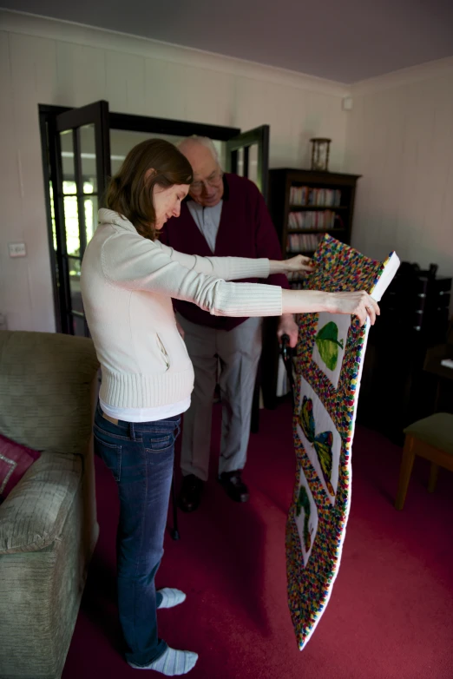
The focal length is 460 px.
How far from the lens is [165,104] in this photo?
3.03m

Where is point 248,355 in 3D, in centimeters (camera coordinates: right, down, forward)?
(10, 8, 218)

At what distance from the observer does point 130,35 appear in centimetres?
273

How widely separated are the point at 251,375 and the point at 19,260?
1.62 m

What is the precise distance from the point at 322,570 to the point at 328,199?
119 inches

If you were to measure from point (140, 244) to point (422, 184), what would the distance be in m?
3.01

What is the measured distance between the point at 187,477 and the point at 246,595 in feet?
2.21

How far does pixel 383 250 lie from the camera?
12.3ft

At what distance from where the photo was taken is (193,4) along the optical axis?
227 centimetres

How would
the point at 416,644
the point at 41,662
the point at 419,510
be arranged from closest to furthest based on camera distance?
the point at 41,662, the point at 416,644, the point at 419,510

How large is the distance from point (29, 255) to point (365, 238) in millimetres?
2633

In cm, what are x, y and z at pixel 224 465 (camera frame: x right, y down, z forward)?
(-1, 65, 236)

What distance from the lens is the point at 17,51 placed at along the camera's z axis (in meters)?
2.52

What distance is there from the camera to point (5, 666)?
1306mm

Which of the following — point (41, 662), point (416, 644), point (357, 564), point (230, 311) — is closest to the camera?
point (230, 311)

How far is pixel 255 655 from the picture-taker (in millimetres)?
1524

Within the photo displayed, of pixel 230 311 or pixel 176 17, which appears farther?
pixel 176 17

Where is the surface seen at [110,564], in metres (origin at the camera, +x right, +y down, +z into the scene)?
(-0.48, 0.92, 1.89)

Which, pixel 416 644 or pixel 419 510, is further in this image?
pixel 419 510

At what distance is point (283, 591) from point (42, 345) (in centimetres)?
131

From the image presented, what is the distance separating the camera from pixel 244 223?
6.85 feet

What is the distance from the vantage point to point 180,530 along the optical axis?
2.11 meters

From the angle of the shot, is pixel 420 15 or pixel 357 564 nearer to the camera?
pixel 357 564
